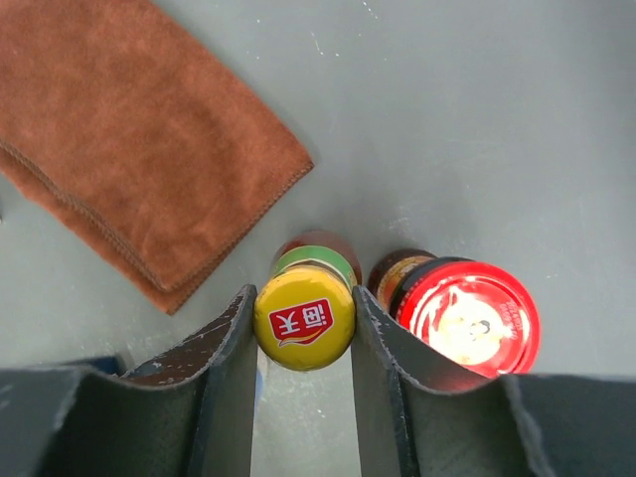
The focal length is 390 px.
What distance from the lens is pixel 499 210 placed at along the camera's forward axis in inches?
12.21

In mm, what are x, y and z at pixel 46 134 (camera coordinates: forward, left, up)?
(294, 207, 82)

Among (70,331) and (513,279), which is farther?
(70,331)

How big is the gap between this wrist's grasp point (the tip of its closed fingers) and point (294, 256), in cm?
1.6

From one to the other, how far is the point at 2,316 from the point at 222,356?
1.086 ft

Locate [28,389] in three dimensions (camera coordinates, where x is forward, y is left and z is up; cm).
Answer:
(3.3, 2.4, -1.2)

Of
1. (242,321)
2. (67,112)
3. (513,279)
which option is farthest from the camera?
(67,112)

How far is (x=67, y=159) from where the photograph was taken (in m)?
0.29

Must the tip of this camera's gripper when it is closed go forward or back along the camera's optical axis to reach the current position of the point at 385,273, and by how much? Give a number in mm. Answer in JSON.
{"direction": "forward", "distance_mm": 121}

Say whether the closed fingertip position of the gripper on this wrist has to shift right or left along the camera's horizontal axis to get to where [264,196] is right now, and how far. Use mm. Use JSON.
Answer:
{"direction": "left", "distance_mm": 37}

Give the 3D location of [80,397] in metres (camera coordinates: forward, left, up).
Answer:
(0.034, 0.021, -0.014)

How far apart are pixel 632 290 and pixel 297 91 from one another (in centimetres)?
31.4

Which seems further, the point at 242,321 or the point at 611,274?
the point at 611,274

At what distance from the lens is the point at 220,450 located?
72 millimetres

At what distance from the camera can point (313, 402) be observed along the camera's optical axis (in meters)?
0.32

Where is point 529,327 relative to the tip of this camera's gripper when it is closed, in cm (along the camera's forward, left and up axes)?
(2.8, -10.1, -1.9)

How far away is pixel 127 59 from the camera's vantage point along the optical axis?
29.3cm

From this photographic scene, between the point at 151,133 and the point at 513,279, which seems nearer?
the point at 513,279

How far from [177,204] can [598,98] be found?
0.34m

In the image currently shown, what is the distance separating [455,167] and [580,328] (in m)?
0.17

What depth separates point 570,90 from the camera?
0.31 m

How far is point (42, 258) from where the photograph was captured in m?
0.31

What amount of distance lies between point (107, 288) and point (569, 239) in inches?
14.74

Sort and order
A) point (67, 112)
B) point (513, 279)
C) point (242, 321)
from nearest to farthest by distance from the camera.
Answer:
point (242, 321) → point (513, 279) → point (67, 112)

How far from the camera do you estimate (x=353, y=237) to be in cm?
31.0

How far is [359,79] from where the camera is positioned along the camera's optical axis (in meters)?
0.31

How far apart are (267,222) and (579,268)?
0.835ft
